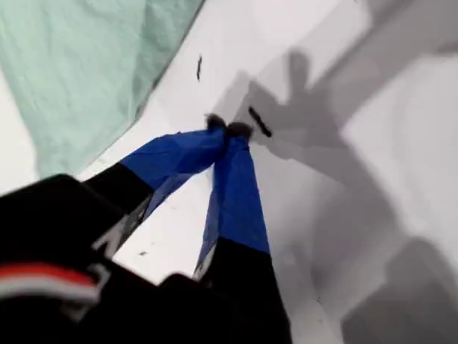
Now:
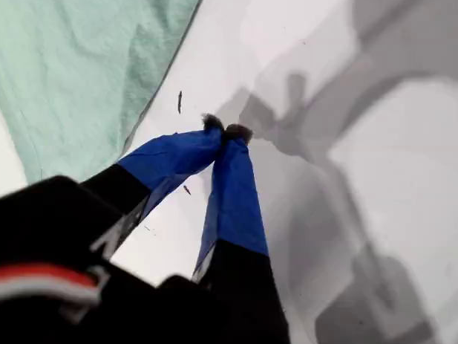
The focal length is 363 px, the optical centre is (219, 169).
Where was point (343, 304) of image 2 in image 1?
[372, 307]
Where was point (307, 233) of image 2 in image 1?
[337, 226]
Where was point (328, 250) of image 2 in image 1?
[361, 247]
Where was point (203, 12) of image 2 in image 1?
out of view
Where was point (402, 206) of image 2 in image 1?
out of view
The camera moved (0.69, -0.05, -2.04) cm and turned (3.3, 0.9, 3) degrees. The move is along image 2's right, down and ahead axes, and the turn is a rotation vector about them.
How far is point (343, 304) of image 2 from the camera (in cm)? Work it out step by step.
Same point in image 1: (372, 307)
Lens distortion: small
With the camera's turn undone = (372, 307) rotated by (-3.3, -0.9, -3) degrees = (376, 322)
Shift in x = 376 − 343 = 33 px
Pixels from centre = 376 − 219 = 157 px
Depth = (focal length × move right − pixels from centre × move ahead) ÷ shift = (363 × 0.69 − 157 × (-2.04)) ÷ 33 = (250.47 − (-320.28)) ÷ 33 = 570.75 ÷ 33 = 17.3 cm
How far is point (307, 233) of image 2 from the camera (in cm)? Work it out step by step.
Same point in image 1: (337, 226)
Lens distortion: small
With the camera's turn undone = (337, 226) rotated by (-3.3, -0.9, -3) degrees = (335, 241)
Shift in x = 335 − 307 = 28 px
Pixels from centre = 335 − 219 = 116 px
Depth = (focal length × move right − pixels from centre × move ahead) ÷ shift = (363 × 0.69 − 116 × (-2.04)) ÷ 28 = (250.47 − (-236.64)) ÷ 28 = 487.11 ÷ 28 = 17.4 cm
